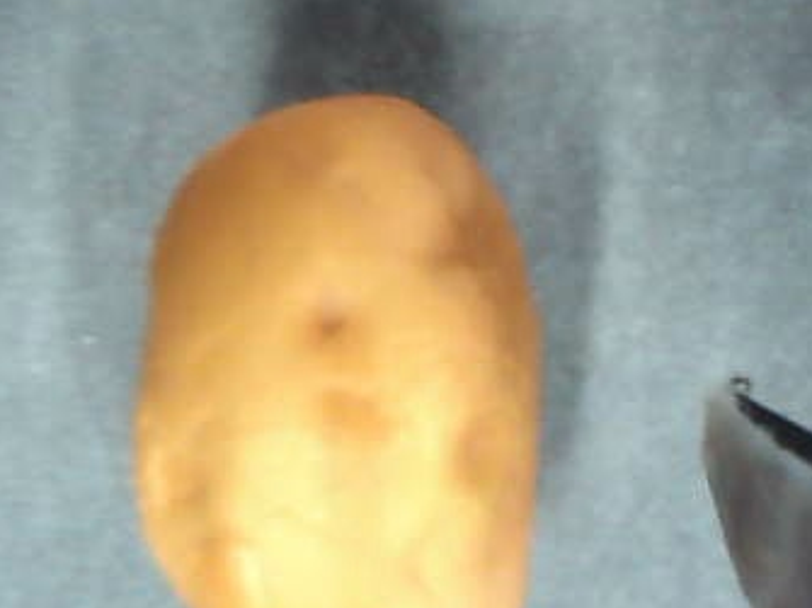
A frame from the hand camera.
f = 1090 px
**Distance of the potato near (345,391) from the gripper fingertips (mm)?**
15mm

